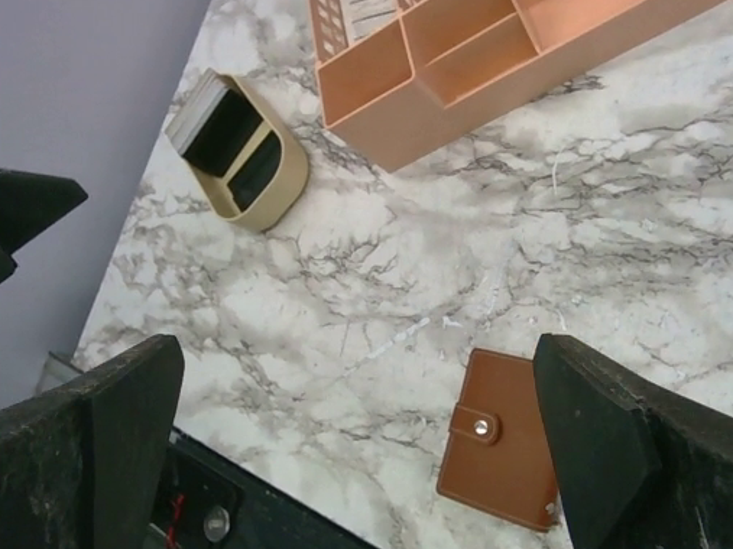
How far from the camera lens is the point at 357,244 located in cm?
55.2

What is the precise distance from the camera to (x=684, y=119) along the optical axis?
1.360ft

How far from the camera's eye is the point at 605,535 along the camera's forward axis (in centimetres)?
10.5

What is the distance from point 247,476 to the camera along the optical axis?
557mm

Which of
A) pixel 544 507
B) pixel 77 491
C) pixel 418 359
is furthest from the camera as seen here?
pixel 418 359

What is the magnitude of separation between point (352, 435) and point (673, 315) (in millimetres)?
257

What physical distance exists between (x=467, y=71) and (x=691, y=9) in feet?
0.531

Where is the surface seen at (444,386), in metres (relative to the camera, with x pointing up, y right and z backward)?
(-0.083, 0.059, -0.466)

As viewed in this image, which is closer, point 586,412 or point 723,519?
point 723,519

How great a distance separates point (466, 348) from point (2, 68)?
59.6 cm

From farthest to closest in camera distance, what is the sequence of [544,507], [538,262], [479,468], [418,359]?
[418,359]
[538,262]
[479,468]
[544,507]

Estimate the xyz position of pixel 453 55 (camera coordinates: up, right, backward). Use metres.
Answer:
(0.166, 0.066, -0.472)

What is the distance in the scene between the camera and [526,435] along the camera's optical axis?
0.404 m

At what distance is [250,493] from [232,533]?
0.123 ft

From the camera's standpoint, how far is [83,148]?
0.774 m

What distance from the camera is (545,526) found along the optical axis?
389mm

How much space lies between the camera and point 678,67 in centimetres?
42.6

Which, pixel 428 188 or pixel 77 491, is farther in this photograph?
pixel 428 188

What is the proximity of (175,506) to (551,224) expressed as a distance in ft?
1.386

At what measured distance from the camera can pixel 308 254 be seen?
58.4 centimetres

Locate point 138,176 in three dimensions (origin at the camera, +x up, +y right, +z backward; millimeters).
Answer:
(128, -299, -831)

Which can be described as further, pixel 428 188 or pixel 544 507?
pixel 428 188

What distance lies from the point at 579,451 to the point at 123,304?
697 mm
